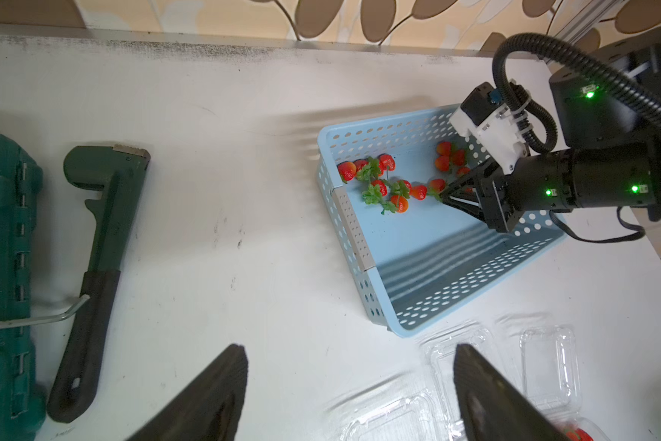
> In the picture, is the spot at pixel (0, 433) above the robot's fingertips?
no
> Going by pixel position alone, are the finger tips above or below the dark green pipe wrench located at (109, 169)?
below
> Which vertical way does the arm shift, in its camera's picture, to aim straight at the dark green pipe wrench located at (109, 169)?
up
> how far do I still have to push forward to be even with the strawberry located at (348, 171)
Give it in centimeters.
26.0
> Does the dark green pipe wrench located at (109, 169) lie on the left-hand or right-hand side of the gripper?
left
